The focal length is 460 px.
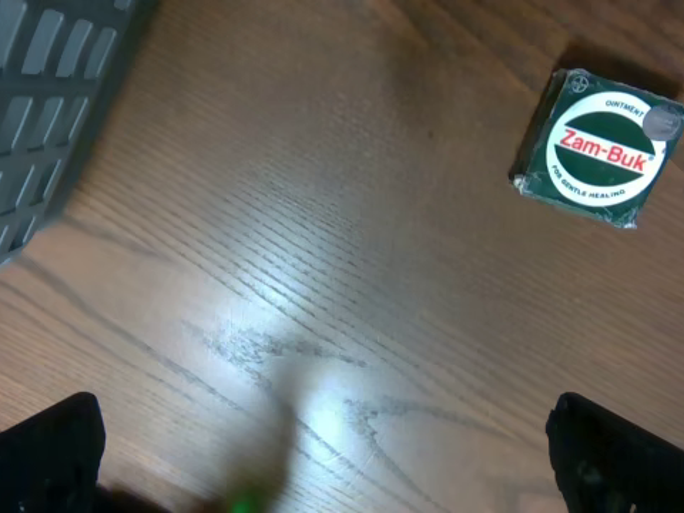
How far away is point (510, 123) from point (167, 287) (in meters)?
0.235

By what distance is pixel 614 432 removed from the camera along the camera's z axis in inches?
3.03

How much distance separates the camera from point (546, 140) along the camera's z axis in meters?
0.236

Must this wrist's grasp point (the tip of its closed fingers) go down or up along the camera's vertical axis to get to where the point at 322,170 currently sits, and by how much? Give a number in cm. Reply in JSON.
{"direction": "up", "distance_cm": 8.5}

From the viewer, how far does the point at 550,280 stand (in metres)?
0.279

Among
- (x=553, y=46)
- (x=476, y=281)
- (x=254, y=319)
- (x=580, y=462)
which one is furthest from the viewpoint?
(x=254, y=319)

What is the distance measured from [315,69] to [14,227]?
0.604 feet

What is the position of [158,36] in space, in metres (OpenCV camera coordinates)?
(-0.107, -0.128, 0.264)

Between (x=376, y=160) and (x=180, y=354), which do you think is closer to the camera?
(x=376, y=160)

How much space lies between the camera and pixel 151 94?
0.895 ft

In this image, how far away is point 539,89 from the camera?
0.830 feet

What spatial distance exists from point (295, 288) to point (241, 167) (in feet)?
0.271

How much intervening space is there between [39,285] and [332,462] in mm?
242

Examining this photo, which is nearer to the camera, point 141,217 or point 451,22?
point 451,22

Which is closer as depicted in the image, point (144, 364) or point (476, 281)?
point (476, 281)

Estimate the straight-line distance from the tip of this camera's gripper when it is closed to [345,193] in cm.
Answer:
19.6

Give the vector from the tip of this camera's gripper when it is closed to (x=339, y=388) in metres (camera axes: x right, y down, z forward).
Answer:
(0.003, 0.055, 0.217)

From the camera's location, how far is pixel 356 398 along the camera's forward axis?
0.312m

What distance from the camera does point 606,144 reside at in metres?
0.234

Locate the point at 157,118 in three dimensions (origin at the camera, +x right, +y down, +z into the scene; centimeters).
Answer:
(-11.3, -8.4, 27.6)

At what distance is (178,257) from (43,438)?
0.230 meters

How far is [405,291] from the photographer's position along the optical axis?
11.40 inches

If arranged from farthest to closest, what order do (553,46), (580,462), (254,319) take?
(254,319) → (553,46) → (580,462)

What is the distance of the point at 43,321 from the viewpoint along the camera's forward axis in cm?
32.1

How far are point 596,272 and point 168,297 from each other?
26.7cm

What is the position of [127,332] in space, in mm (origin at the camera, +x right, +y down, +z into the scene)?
(-151, 53, 317)

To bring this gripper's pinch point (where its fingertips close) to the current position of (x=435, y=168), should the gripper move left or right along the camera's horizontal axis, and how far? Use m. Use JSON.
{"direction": "right", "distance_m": 0.059}
